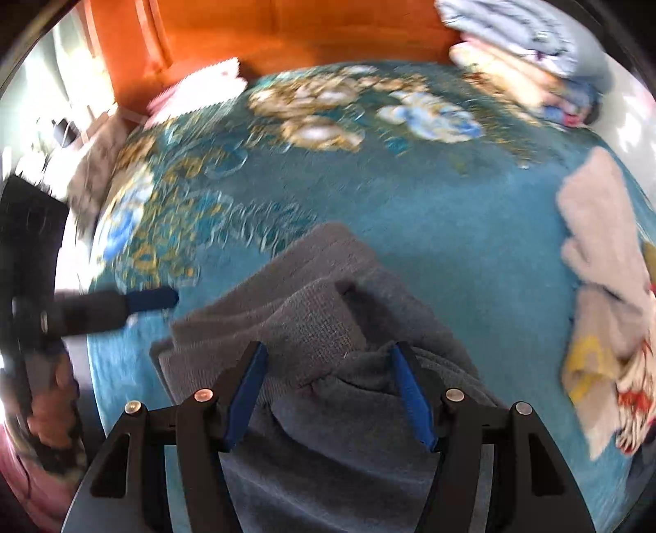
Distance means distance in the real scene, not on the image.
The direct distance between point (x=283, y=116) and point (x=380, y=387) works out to 38.8 centimeters.
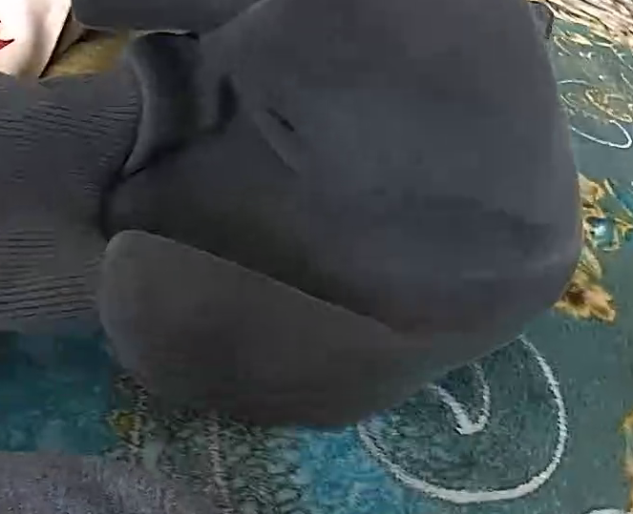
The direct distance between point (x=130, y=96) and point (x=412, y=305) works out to 8.2 centimeters.
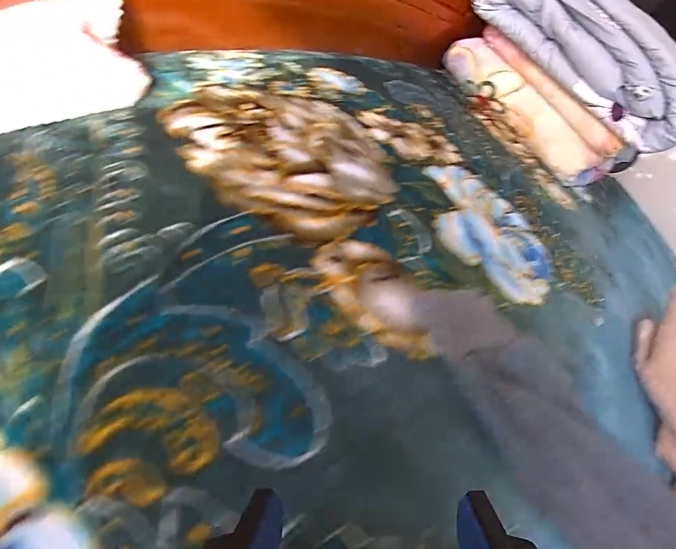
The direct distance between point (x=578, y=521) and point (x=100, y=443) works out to 29.8 centimeters.
